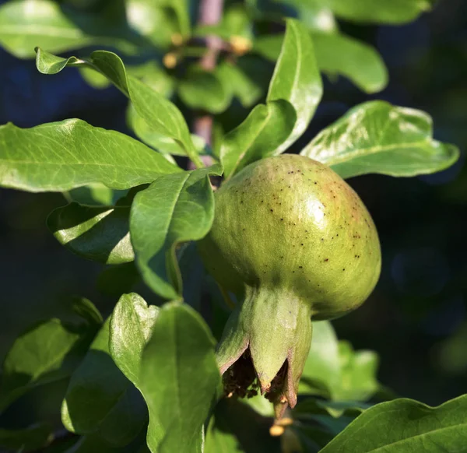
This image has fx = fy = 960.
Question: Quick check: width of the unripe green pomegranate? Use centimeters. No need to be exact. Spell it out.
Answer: five centimetres

